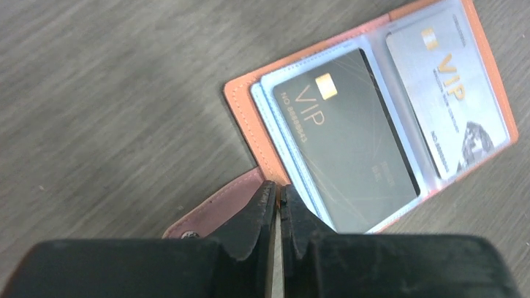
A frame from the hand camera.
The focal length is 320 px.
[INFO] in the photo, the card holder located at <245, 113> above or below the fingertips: above
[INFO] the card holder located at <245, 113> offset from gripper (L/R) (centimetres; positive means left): 1.5
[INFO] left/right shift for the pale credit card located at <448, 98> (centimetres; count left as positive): -9.5
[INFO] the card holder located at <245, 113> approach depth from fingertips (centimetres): 2.6
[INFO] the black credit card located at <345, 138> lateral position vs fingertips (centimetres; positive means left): -3.4
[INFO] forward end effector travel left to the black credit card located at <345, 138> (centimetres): 2.4
